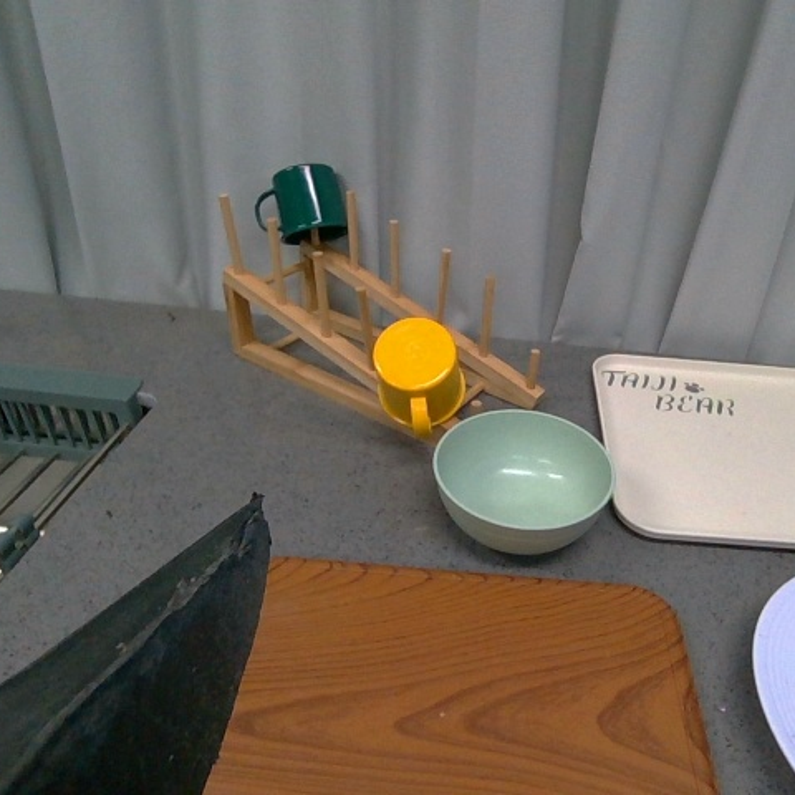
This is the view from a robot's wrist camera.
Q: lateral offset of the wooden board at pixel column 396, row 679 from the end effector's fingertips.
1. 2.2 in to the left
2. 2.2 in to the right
1. 2.2 in to the left
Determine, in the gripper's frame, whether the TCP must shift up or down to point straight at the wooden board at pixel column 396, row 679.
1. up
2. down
2. down
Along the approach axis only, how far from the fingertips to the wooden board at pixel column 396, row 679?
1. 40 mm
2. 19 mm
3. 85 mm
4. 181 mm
4. 181 mm
